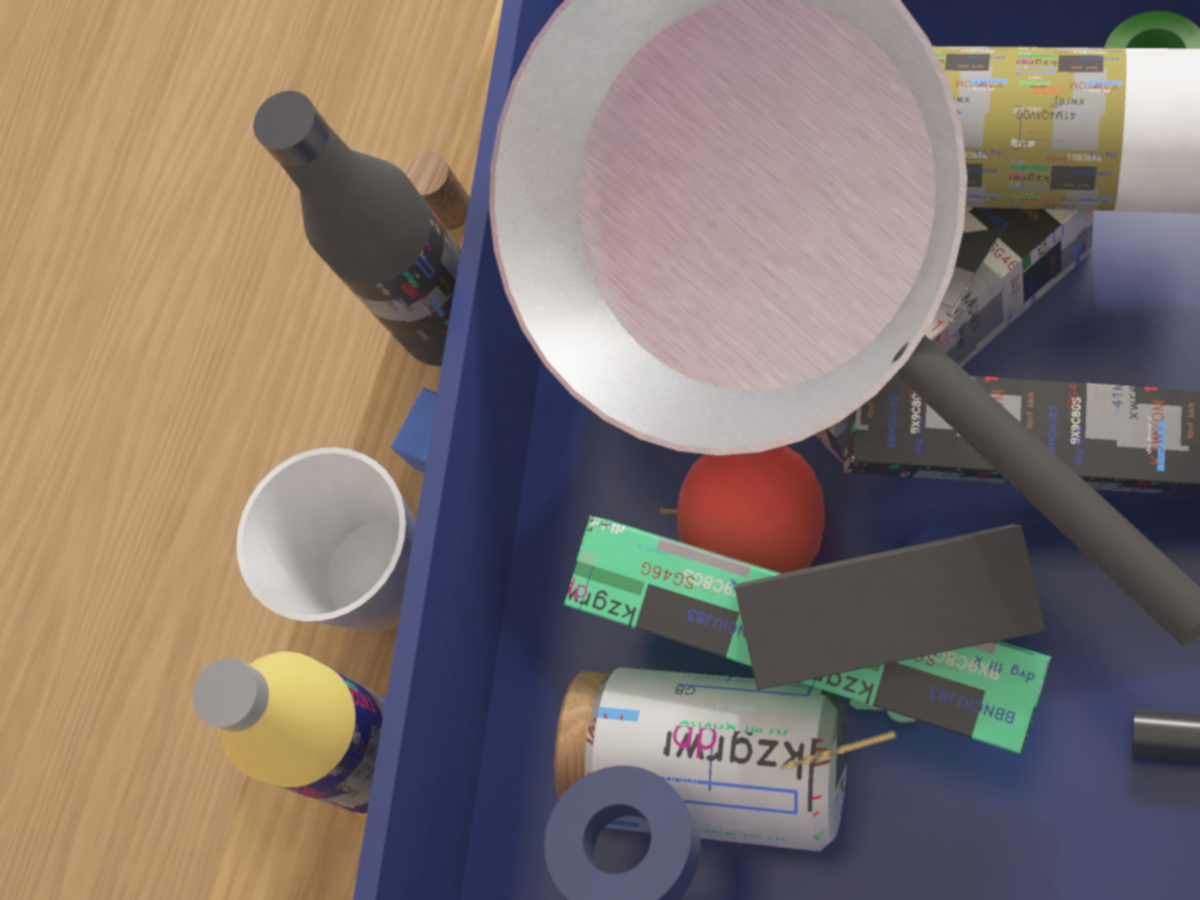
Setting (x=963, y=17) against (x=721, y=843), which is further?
(x=963, y=17)

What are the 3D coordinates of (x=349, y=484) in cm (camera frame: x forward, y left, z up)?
(91.9, 13.4, -1.8)

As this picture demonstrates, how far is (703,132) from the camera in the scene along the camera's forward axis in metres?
0.83

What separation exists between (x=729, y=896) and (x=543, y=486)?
0.789 ft

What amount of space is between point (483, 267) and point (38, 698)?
133.9 centimetres

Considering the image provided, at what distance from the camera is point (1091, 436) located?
31.58 inches

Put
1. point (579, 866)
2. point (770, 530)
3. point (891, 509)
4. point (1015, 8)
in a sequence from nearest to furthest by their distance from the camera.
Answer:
point (579, 866)
point (770, 530)
point (891, 509)
point (1015, 8)

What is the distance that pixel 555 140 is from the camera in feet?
2.81

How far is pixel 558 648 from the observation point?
2.988 ft

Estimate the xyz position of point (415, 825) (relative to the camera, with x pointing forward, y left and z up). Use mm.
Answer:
(814, 87, -177)

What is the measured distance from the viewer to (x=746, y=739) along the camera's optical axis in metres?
0.79

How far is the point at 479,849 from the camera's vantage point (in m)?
0.89

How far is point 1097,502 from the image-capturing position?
70.5 cm

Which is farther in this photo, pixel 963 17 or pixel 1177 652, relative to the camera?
pixel 963 17

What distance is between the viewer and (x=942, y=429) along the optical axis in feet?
2.64

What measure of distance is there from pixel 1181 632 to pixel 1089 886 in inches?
7.34

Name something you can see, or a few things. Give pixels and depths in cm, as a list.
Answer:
- cylinder [439, 188]: 97.1 cm
- jar [714, 750]: 79.5 cm

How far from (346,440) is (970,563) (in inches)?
53.14
